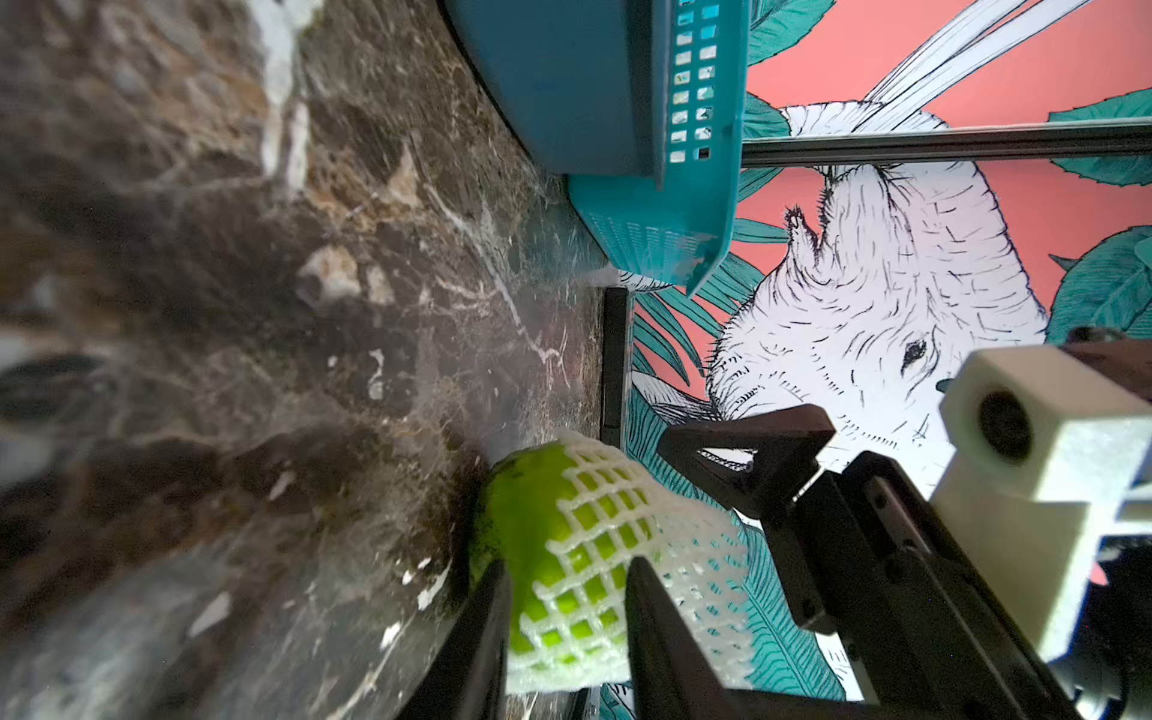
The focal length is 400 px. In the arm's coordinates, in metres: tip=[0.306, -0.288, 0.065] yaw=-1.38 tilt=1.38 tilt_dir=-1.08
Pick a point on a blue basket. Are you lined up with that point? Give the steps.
Blue basket: at (662, 231)
Going straight down, the gripper lands at: (376, 549)
Offset right in the picture ~ 0.202 m
Offset up in the picture ~ 0.091 m
Picture right, in the arm's axes = (cos(yaw), sin(yaw)) = (cos(-1.38), sin(-1.38)) = (0.190, -0.982)
Picture up, in the arm's axes = (-sin(yaw), cos(yaw)) = (0.982, 0.190)
Move = offset right * picture right + offset up * picture up = 0.202 * (0.190, -0.982) + 0.091 * (0.982, 0.190) = (0.128, -0.181) m
Goal = tip + move = (0.306, -0.288) + (0.128, -0.181) = (0.434, -0.469) m
Distance to move = sqrt(0.128**2 + (-0.181)**2) = 0.222 m
Lined up (within 0.02 m)? 0.222 >= 0.02, so no
